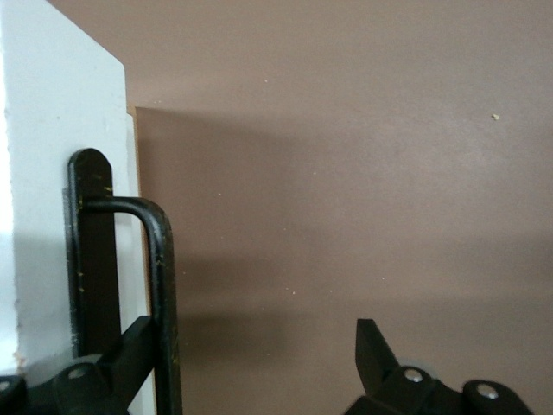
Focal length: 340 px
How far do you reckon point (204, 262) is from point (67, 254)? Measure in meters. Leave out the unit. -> 0.164
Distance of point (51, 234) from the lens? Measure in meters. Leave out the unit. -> 0.132
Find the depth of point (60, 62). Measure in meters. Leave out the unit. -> 0.145
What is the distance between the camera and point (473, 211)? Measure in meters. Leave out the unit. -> 0.282
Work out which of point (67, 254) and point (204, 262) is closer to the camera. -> point (67, 254)
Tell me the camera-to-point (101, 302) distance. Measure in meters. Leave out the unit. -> 0.147
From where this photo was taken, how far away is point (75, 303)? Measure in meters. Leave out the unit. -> 0.137
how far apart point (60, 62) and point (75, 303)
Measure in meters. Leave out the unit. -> 0.104
